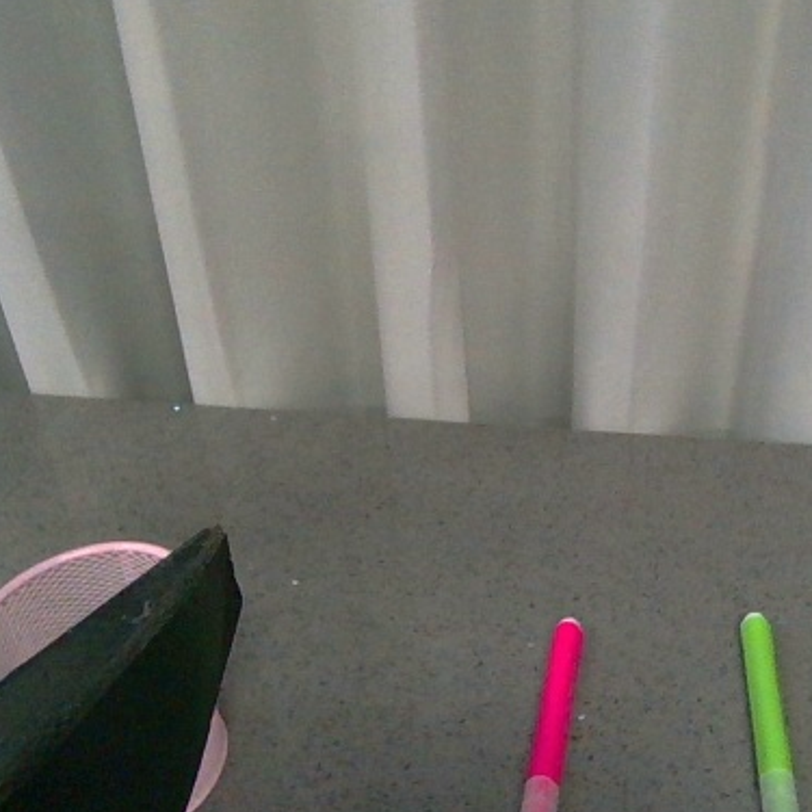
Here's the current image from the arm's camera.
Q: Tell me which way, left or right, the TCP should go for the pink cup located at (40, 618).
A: Left
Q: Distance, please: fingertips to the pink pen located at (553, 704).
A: Approx. 0.349m
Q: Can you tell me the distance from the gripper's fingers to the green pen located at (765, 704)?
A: Approx. 0.364m
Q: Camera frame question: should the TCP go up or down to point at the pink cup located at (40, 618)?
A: Down
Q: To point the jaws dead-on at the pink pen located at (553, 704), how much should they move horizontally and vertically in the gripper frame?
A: Right 0.015m, down 0.283m
